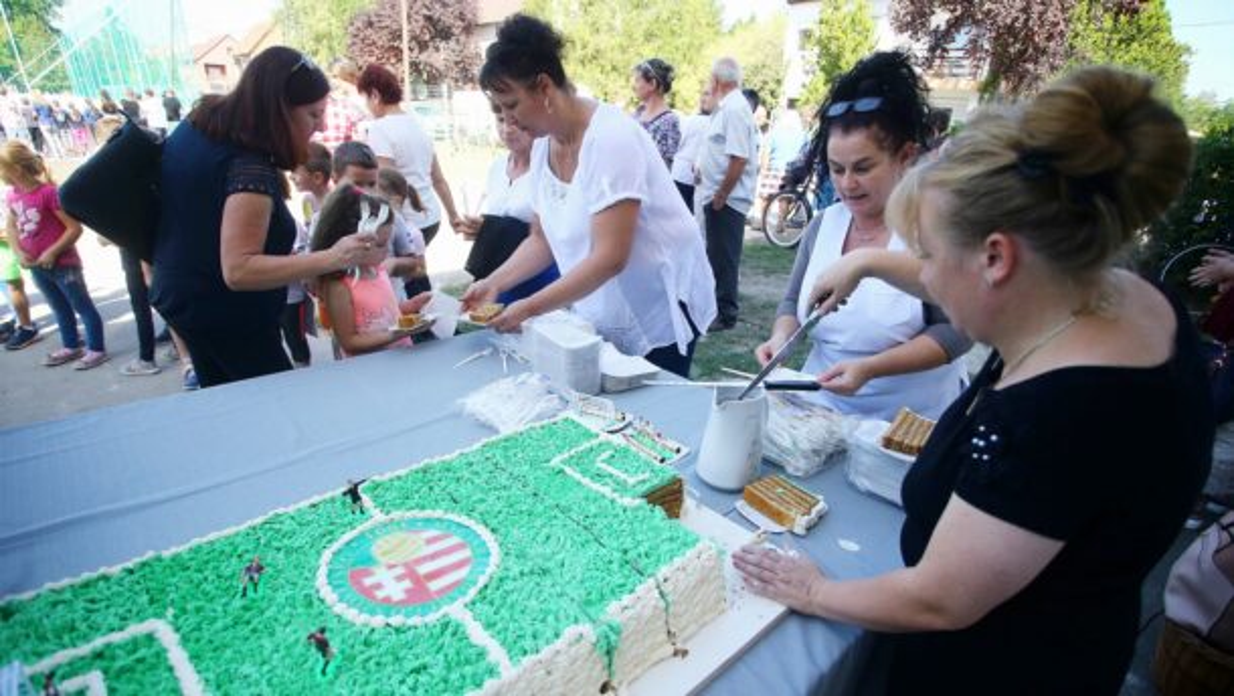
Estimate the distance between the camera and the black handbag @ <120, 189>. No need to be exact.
1606 millimetres
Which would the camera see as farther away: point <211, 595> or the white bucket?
the white bucket
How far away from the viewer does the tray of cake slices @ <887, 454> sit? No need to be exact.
1147 millimetres
